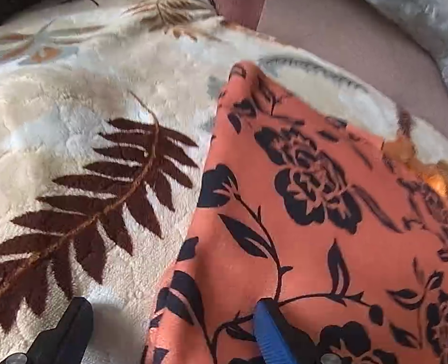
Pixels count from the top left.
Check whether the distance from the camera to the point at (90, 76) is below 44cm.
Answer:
Yes.
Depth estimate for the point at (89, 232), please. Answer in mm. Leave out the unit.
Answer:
127
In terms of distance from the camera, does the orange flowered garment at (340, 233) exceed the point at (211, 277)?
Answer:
Yes.
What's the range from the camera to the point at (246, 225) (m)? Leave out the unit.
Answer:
0.13
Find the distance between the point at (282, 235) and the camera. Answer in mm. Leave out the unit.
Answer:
140
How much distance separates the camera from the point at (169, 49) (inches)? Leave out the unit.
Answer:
11
